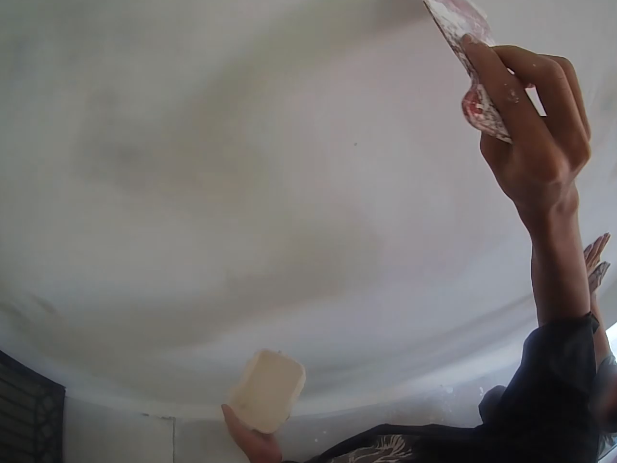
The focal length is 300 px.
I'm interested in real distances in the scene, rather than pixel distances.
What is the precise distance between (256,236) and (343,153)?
140mm

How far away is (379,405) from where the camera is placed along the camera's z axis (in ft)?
3.749

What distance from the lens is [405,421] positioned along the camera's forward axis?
1.176 metres

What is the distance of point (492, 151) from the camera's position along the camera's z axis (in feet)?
0.514

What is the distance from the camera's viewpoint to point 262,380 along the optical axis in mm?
455

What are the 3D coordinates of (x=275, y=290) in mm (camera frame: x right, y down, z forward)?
(-50, 89, 438)

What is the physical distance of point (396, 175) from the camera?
0.296m

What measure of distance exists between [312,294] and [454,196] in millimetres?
261

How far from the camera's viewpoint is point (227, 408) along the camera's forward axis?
40.4 cm

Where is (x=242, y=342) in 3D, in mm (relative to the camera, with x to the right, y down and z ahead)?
(-133, 218, 547)

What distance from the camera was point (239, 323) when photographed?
496mm

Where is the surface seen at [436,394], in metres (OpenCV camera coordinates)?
(0.624, 0.837, 1.232)

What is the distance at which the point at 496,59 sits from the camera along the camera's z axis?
114mm

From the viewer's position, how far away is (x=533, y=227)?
0.604 ft
